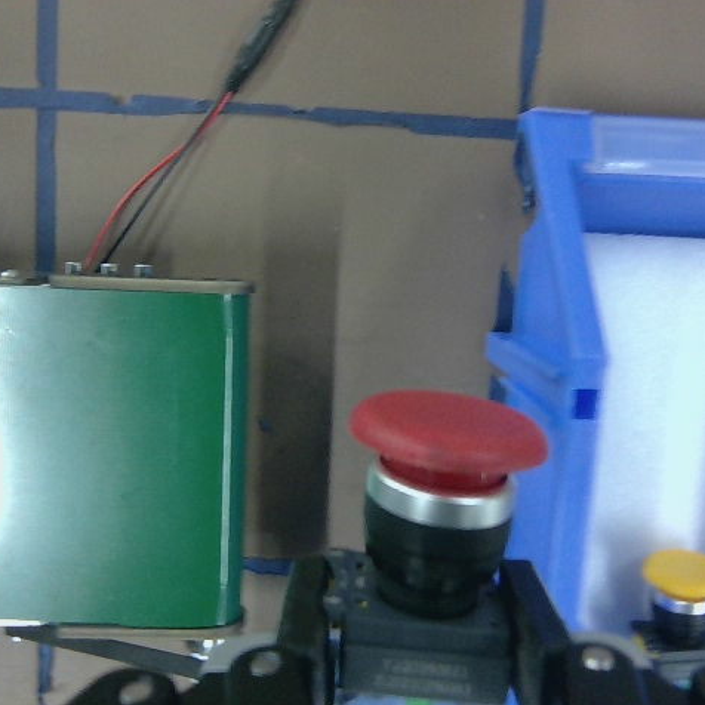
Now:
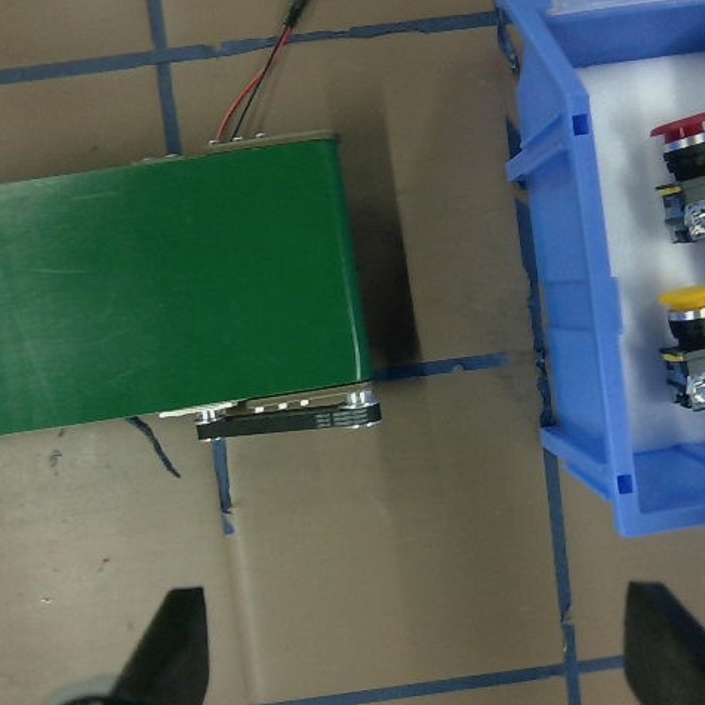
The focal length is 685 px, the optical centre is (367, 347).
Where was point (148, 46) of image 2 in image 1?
[30, 82]
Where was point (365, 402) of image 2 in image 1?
[223, 654]
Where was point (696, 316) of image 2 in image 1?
[687, 610]
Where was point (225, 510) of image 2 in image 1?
[43, 693]
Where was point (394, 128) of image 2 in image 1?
[349, 256]
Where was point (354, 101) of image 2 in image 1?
[301, 210]
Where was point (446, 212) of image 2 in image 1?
[397, 378]
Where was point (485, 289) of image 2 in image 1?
hidden
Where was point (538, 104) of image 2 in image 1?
[540, 301]
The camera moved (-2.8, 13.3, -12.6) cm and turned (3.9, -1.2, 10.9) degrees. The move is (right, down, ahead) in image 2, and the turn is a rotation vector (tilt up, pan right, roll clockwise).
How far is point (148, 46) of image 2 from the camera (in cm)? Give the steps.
Match in image 1: (30, 82)
Lens distortion: small
Corrected for the turn = (30, 82) rotated by (-3.9, 1.2, -10.9) degrees = (16, 201)
Shift in y = 201 - 46 = 155 px
Pixels from centre = 201 - 347 = -146 px
Depth = (focal length * move down - pixels from centre * move ahead) / shift = (685 * 13.3 - (-146) * (-12.6)) / 155 = (9110.5 - 1839.6) / 155 = 7270.9 / 155 = 46.9 cm
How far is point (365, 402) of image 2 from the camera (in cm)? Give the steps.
Match in image 1: (223, 654)
Lens distortion: small
Corrected for the turn = (223, 654) rotated by (-3.9, 1.2, -10.9) degrees = (300, 732)
Shift in y = 732 - 402 = 330 px
Pixels from centre = 732 - 347 = 385 px
Depth = (focal length * move down - pixels from centre * move ahead) / shift = (685 * 13.3 - 385 * (-12.6)) / 330 = (9110.5 - (-4851)) / 330 = 13961.5 / 330 = 42.3 cm
